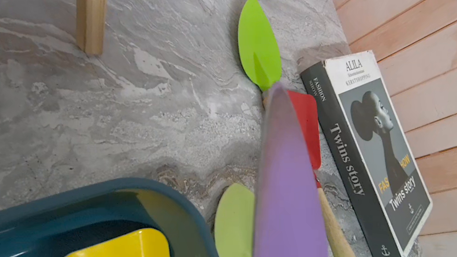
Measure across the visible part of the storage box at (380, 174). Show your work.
True span ~ 26.8 cm
Opposite edges: (334, 58), (410, 249)
Span in the image = sqrt((410 - 334)**2 + (249 - 58)**2) = 206 px
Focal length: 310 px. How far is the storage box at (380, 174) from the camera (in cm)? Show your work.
Depth = focal length * true span / span in the image = 310 * 26.8 / 206 = 40.3 cm
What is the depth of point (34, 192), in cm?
19.2
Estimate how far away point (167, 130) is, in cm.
26.8
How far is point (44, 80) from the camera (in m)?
0.212
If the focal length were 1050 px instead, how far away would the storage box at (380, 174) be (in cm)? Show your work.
Depth = focal length * true span / span in the image = 1050 * 26.8 / 206 = 136.6 cm
